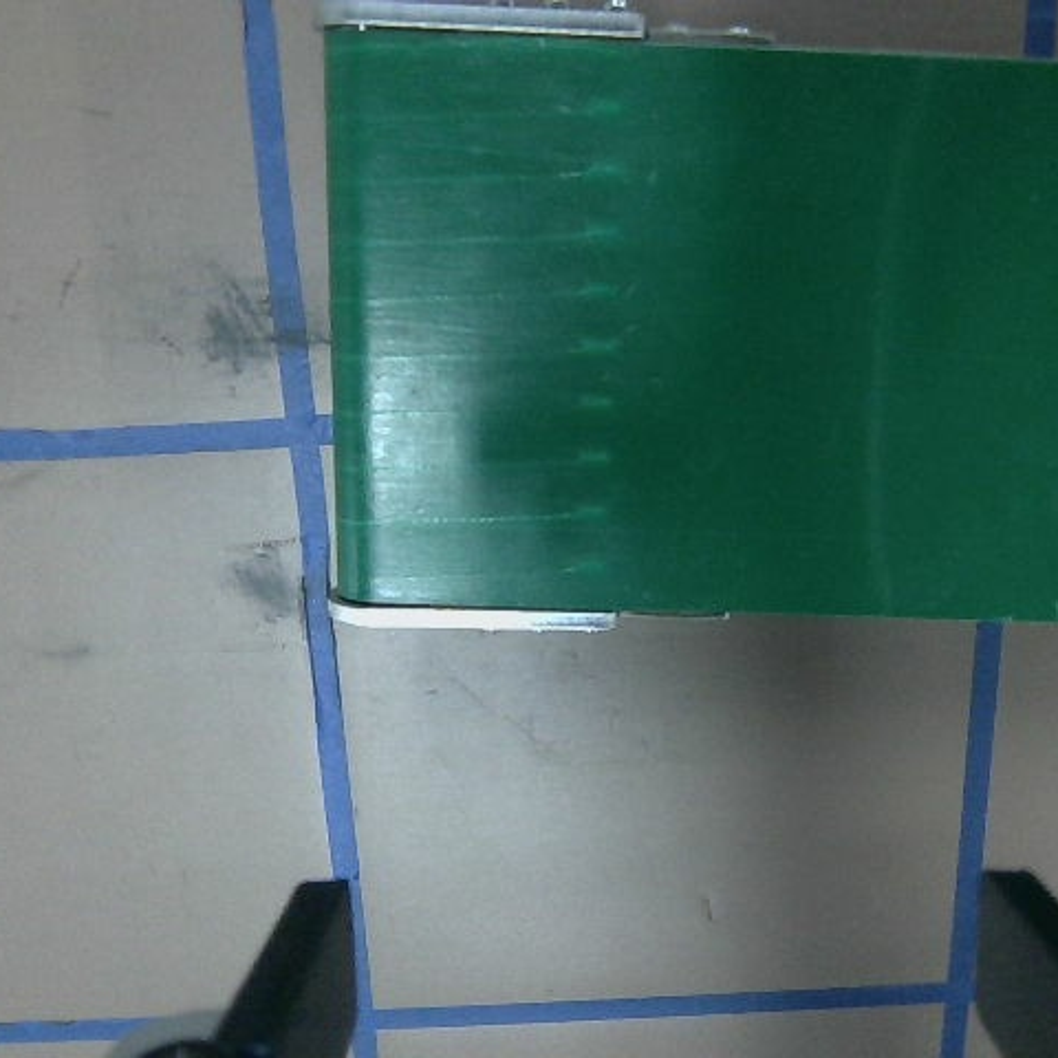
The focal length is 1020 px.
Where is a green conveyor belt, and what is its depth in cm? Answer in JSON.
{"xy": [715, 329], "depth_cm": 27.4}
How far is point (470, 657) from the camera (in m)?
0.370
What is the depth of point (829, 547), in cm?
28.8
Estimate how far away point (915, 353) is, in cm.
27.7
